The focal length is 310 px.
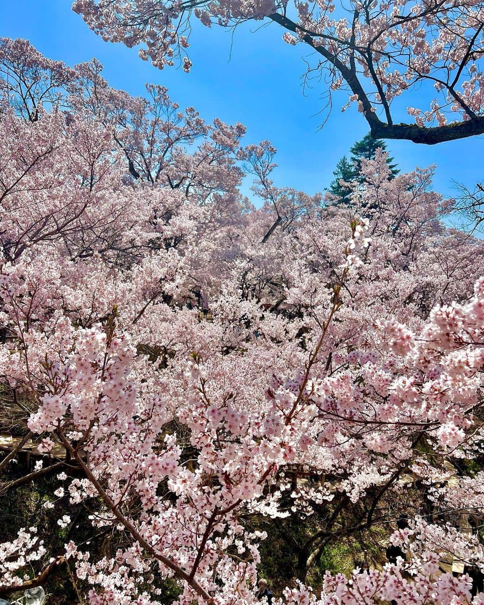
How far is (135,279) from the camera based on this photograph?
25.1 ft

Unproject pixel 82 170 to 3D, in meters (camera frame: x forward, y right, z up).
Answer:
(9.06, -4.58, 3.80)

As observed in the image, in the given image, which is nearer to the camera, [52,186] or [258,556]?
[258,556]

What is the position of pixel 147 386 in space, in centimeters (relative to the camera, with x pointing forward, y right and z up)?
(666, -199, -176)

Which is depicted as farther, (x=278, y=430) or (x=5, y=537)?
(x=5, y=537)

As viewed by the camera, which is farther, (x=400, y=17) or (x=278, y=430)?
(x=400, y=17)

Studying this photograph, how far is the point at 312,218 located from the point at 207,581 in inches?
899

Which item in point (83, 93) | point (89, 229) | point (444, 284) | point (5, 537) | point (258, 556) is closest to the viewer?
point (258, 556)

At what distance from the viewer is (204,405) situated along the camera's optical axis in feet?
7.68

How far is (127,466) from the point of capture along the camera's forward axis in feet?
8.49

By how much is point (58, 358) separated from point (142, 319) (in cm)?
333

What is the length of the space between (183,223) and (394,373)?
12028 millimetres

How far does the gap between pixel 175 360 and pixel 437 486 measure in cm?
819

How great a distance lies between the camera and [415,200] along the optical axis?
64.3 feet

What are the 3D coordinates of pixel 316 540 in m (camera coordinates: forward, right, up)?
(8.18, 1.94, -6.18)

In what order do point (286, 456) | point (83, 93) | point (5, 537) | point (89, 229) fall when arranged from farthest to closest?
point (83, 93), point (89, 229), point (5, 537), point (286, 456)

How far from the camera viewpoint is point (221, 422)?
236 cm

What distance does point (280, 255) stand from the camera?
61.8 feet

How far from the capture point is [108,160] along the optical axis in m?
9.06

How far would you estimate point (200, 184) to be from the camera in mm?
19627

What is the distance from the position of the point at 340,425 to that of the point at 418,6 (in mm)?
5246

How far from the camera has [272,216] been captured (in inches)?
1022

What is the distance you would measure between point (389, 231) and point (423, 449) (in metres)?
12.9
